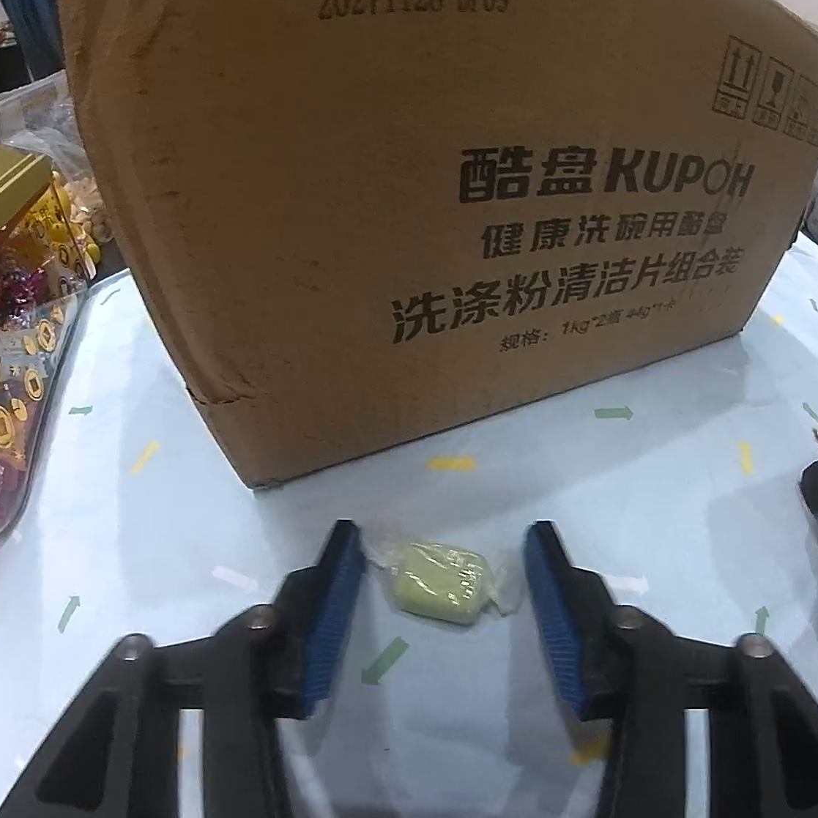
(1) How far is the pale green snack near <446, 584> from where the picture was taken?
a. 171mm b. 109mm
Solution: b
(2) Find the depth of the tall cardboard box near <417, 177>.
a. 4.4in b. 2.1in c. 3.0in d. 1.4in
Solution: c
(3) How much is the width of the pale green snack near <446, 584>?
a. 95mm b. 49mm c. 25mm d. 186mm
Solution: c
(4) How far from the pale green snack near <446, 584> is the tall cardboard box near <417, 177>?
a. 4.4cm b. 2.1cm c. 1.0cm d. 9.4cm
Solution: d
